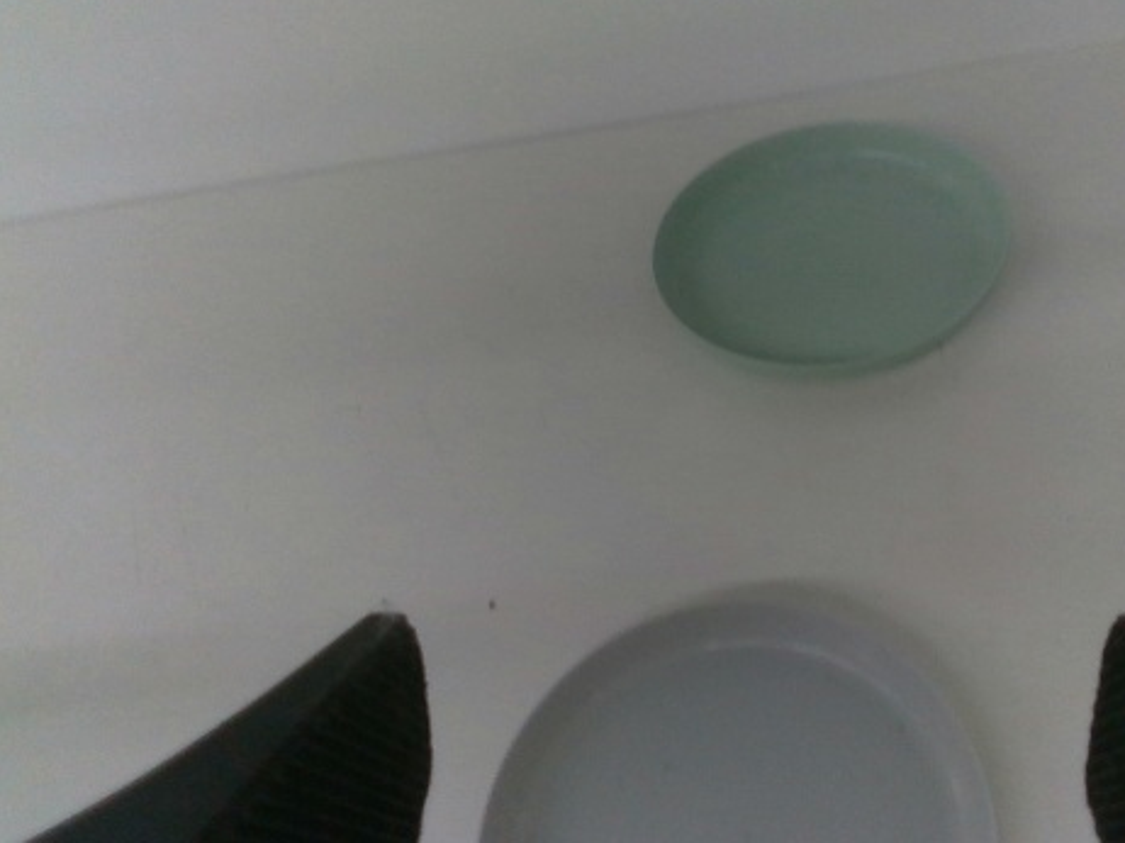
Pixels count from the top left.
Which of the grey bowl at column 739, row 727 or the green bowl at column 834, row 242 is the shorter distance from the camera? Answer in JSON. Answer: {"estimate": "grey bowl"}
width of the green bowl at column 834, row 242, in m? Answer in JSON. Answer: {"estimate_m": 0.185}
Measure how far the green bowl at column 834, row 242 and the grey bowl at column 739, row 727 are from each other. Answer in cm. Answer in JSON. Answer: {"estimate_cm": 28.1}
